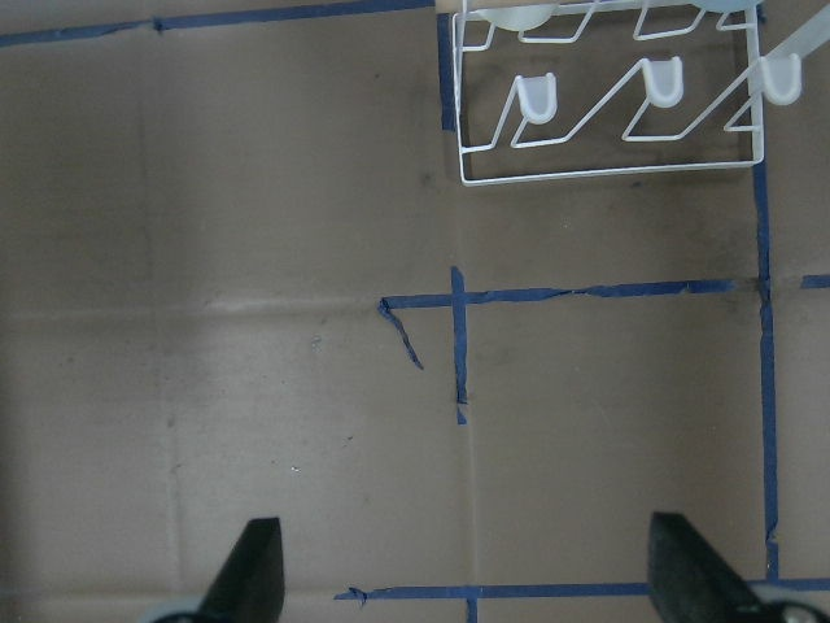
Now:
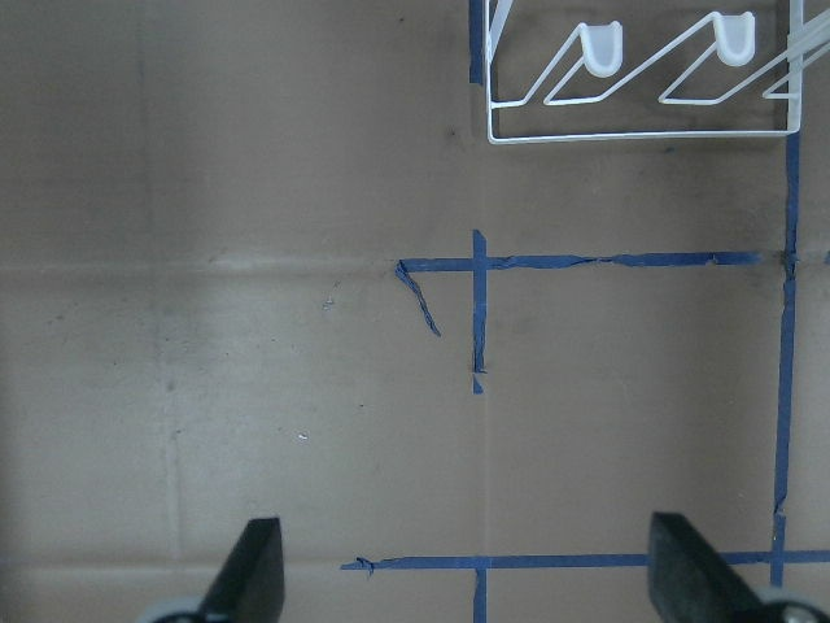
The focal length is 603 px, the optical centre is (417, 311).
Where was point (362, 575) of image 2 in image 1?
[355, 605]
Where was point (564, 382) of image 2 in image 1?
[545, 411]
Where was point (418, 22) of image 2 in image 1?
[392, 77]
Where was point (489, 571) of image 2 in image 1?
[480, 601]
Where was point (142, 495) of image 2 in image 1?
[145, 527]
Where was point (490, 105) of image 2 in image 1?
[461, 150]
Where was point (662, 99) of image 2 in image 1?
[625, 137]
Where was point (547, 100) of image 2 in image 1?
[514, 143]
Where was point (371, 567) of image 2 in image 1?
[364, 597]
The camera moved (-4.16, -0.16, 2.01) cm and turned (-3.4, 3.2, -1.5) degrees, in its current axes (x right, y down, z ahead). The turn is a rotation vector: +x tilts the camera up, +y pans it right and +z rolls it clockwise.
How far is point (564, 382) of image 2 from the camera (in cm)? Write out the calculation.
In image 1: (545, 411)
Lens distortion: small
Corrected for the turn = (545, 411) rotated by (3.4, -3.2, 1.5) degrees = (507, 377)
Shift in x = 507 - 564 = -57 px
Pixels from centre = 507 - 417 = 90 px
Depth = (focal length * move right - pixels from centre * move ahead) / shift = (603 * (-4.16) - 90 * 2.01) / (-57) = (-2508.48 - 180.9) / (-57) = -2689.38 / (-57) = 47.2 cm
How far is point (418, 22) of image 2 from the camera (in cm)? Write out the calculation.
In image 1: (392, 77)
Lens distortion: small
Corrected for the turn = (392, 77) rotated by (3.4, -3.2, 1.5) degrees = (364, 33)
Shift in x = 364 - 418 = -54 px
Pixels from centre = 364 - 417 = -53 px
Depth = (focal length * move right - pixels from centre * move ahead) / shift = (603 * (-4.16) - (-53) * 2.01) / (-54) = (-2508.48 - (-106.53)) / (-54) = -2401.95 / (-54) = 44.5 cm
